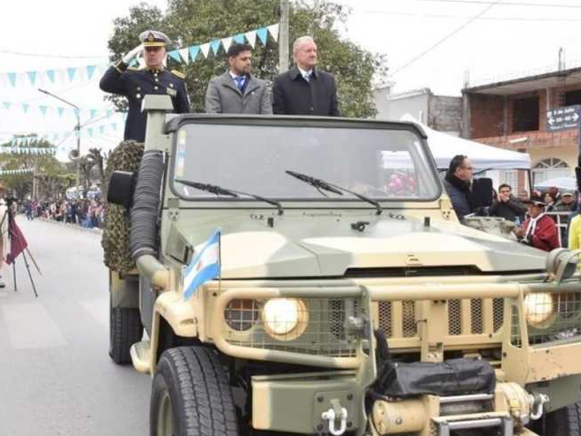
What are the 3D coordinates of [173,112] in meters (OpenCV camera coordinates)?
(-0.90, -0.81, 5.82)

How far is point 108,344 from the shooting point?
743cm

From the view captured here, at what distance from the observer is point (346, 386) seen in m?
2.87

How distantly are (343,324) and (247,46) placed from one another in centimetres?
344

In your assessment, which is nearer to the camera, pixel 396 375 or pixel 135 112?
pixel 396 375

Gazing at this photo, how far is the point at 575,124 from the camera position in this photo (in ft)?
44.8

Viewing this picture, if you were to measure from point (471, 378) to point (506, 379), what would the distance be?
305 mm

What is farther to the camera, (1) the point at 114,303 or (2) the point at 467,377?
(1) the point at 114,303

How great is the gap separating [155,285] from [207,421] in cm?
114

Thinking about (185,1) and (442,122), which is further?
(442,122)

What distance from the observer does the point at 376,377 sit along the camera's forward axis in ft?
9.19

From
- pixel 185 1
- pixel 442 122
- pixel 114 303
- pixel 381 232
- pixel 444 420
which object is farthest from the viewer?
pixel 442 122

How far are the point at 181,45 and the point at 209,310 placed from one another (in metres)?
19.6

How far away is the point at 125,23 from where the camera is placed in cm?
2482

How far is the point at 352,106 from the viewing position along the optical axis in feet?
64.1

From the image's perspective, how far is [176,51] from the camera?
48.7ft

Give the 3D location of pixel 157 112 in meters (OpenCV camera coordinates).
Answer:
(-0.80, -0.63, 4.53)

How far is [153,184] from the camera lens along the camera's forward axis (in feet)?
13.8

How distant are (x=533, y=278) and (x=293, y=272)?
3.42 ft

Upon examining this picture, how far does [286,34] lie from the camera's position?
16.0 m

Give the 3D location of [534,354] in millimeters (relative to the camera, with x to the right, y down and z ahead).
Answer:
(965, 539, 3054)

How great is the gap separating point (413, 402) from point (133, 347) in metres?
1.96

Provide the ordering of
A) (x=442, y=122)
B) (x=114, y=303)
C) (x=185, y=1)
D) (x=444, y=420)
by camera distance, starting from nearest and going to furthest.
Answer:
1. (x=444, y=420)
2. (x=114, y=303)
3. (x=185, y=1)
4. (x=442, y=122)
